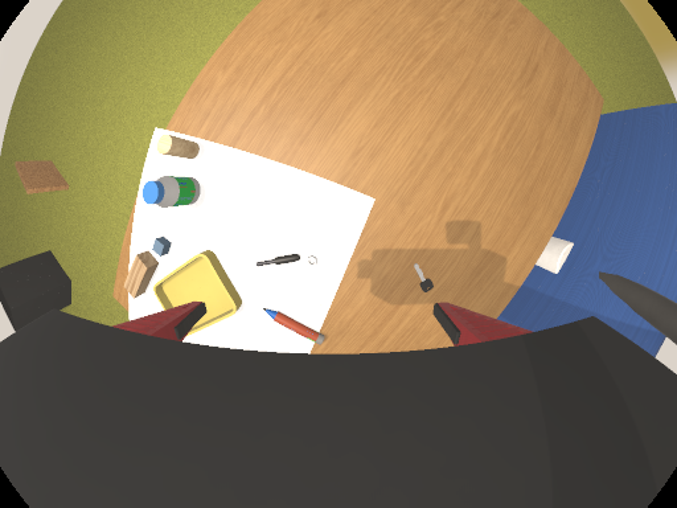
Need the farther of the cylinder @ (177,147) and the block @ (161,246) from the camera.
The block.

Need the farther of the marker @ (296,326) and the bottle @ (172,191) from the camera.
The marker.

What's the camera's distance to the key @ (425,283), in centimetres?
Close to 35.9cm.

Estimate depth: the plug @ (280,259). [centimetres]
It's roughly 34.5cm from the lens.

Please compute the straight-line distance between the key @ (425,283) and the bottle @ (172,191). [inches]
Estimated: 15.0in.

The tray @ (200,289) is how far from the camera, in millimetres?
The camera is 369mm from the tray @ (200,289).

